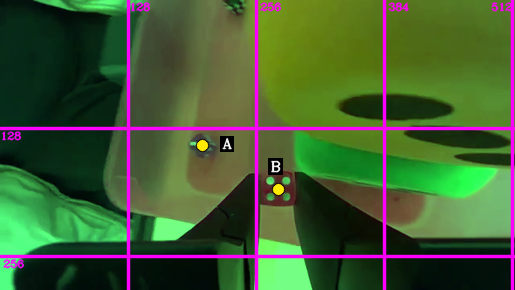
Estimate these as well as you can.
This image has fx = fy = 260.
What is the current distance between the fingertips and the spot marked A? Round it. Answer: approx. 4 inches
